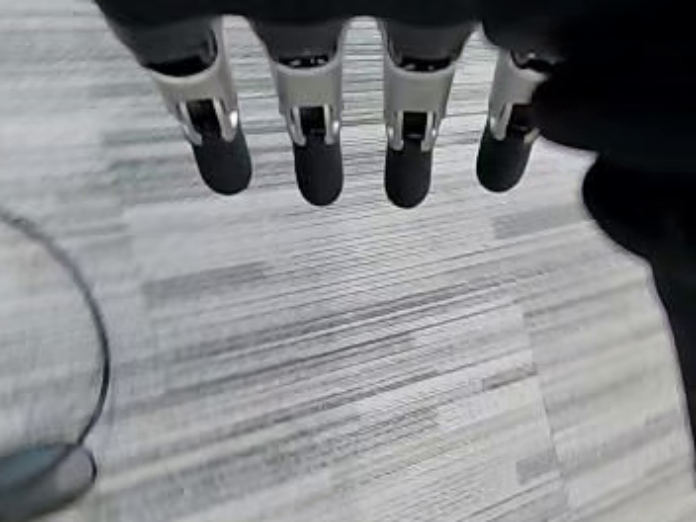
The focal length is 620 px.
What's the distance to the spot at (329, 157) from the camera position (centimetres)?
20.2
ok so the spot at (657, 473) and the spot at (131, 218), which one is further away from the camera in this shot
spot at (657, 473)
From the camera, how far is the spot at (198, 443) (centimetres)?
60.8
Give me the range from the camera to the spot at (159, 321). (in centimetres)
61.8
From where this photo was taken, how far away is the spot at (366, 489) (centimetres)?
65.8
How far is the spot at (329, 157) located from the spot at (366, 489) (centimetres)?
53.8
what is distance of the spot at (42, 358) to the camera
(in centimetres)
58.3
